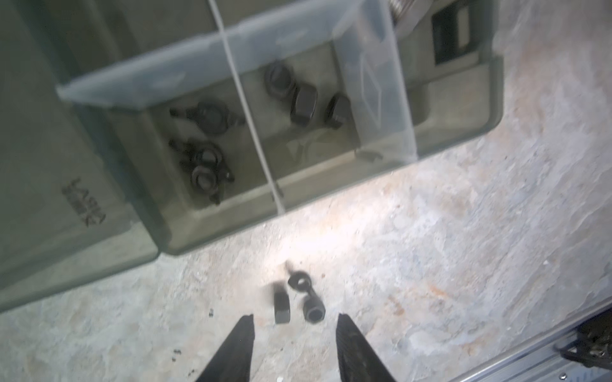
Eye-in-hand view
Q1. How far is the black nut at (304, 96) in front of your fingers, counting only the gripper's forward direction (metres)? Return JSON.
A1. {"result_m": 0.075}

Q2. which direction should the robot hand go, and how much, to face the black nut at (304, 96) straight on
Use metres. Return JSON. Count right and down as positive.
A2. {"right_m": 0.007, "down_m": -0.084}

